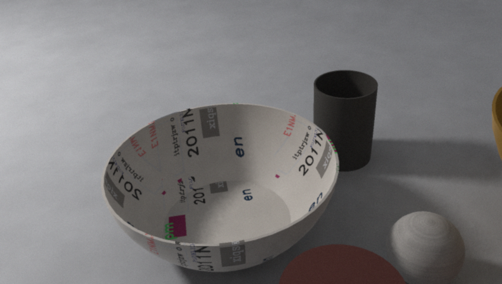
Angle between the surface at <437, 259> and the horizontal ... 60 degrees
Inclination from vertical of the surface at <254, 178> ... 43 degrees
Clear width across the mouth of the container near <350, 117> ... 4cm
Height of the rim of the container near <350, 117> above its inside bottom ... 5cm
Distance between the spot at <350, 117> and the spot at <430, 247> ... 11cm
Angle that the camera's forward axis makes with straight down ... 56 degrees
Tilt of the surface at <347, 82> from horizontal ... 90 degrees
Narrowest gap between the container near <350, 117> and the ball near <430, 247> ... 8cm
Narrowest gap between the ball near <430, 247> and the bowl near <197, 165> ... 4cm
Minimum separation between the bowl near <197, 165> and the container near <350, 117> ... 2cm
